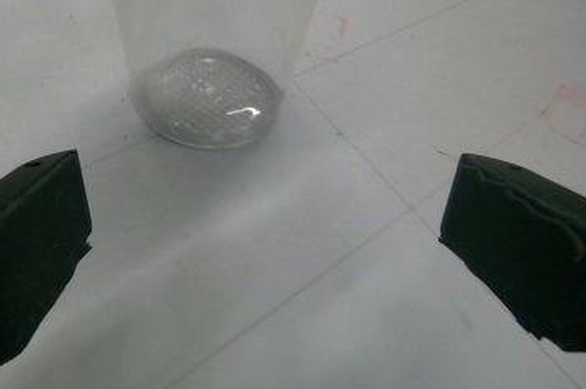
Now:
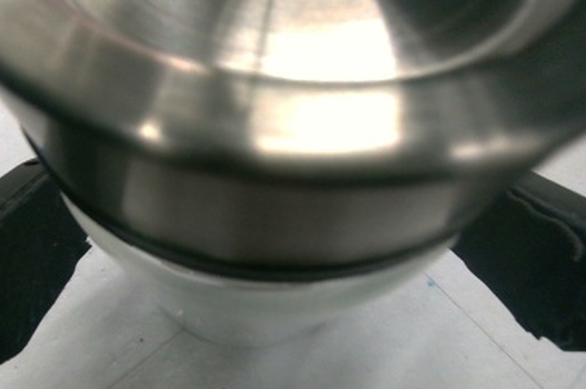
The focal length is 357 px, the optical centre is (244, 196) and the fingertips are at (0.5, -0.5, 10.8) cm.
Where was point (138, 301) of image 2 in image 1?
[124, 113]
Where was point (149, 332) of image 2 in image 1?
[132, 133]
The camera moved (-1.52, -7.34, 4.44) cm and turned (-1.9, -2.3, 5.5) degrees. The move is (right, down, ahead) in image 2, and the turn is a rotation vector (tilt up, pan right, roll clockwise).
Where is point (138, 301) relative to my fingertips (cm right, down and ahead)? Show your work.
Match in image 1: (124, 113)
Lens distortion: small
With the camera's turn undone = (124, 113) rotated by (1.9, 2.3, -5.5) degrees = (131, 113)
Disparity in y = 113 - 301 = -188 px
Pixels from centre = 113 - 196 = -83 px
Depth = (focal length · move down - pixels from centre · move ahead) / disparity = (357 · (-7.34) - (-83) · 4.44) / (-188) = (-2620.38 - (-368.52)) / (-188) = -2251.86 / (-188) = 12.0 cm
Right of the camera = (x - centre x) · depth / focal length = (138 - 244) · 12.0 / 357 = -3.6 cm
Down from the camera = (y - centre y) · depth / focal length = (301 - 196) · 12.0 / 357 = 3.5 cm
From the fingertips = (right, down, depth) - fingertips = (-3.6, 3.5, 12.0) - (0.5, -0.5, 10.8) = (-4.1, 4.0, 1.2) cm
Is that point where the fingertips would close? no
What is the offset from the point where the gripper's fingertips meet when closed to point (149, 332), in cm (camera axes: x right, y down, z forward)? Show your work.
Match in image 1: (132, 133)
Lens distortion: small
With the camera's turn undone = (132, 133) rotated by (1.9, 2.3, -5.5) degrees = (141, 132)
Disparity in y = 132 - 332 = -200 px
Pixels from centre = 132 - 196 = -64 px
Depth = (focal length · move down - pixels from centre · move ahead) / disparity = (357 · (-7.34) - (-64) · 4.44) / (-200) = (-2620.38 - (-284.16)) / (-200) = -2336.22 / (-200) = 11.7 cm
Right of the camera = (x - centre x) · depth / focal length = (149 - 244) · 11.7 / 357 = -3.1 cm
Down from the camera = (y - centre y) · depth / focal length = (332 - 196) · 11.7 / 357 = 4.5 cm
From the fingertips = (right, down, depth) - fingertips = (-3.1, 4.5, 11.7) - (0.5, -0.5, 10.8) = (-3.6, 5.0, 0.9) cm
Is that point where the fingertips would close? no
